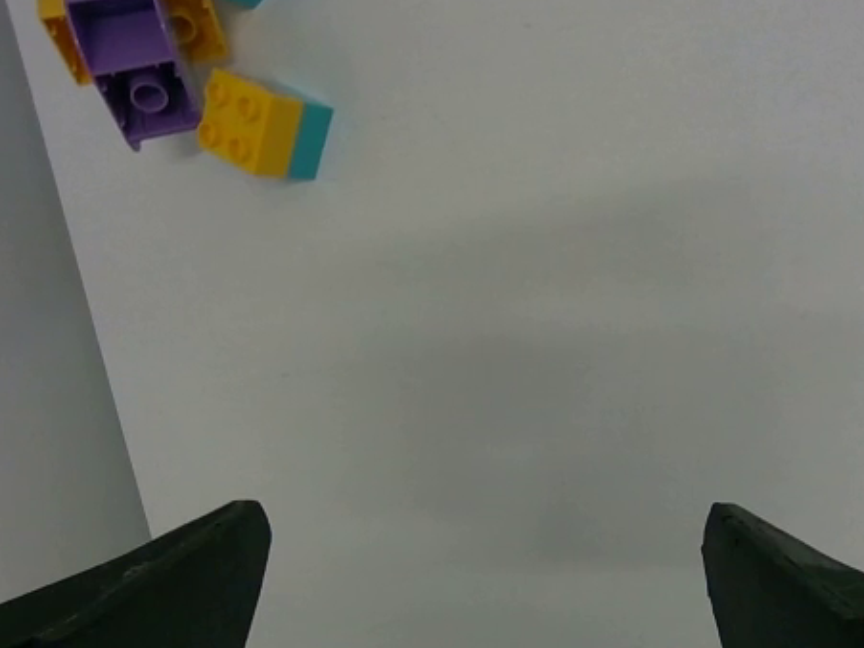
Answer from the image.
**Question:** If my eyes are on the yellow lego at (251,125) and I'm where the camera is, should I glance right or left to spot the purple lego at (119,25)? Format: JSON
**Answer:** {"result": "left"}

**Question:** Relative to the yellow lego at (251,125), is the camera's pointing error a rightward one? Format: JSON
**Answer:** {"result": "yes"}

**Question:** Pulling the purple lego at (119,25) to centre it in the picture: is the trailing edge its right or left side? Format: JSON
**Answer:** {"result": "left"}

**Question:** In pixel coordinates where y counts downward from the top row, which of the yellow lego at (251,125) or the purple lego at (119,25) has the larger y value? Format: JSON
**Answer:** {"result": "the yellow lego"}

